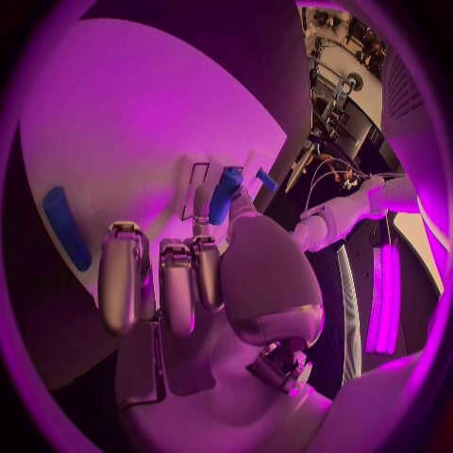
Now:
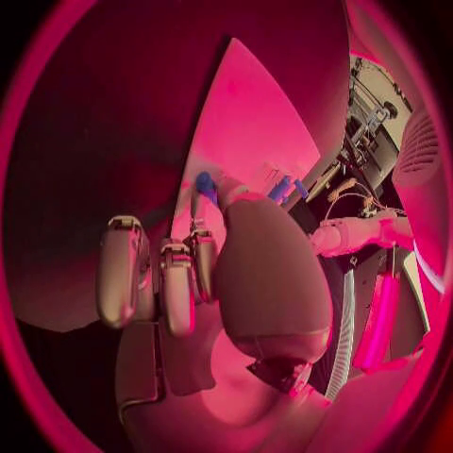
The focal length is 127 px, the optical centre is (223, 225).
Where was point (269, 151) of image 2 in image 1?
[180, 138]
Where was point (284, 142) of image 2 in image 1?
[208, 117]
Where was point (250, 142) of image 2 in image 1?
[124, 136]
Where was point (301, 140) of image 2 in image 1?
[245, 110]
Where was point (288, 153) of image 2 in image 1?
[226, 134]
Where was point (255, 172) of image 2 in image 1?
[169, 179]
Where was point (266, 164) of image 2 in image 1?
[185, 161]
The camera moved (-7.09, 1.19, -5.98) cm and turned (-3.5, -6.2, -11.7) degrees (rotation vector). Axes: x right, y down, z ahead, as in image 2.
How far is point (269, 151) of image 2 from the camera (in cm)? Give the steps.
Match in image 1: (180, 138)
Lens distortion: too large to triangulate
Estimated depth ≈ 14.6 cm
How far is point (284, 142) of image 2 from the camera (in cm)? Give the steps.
Match in image 1: (208, 117)
Lens distortion: too large to triangulate
Estimated depth ≈ 14.8 cm
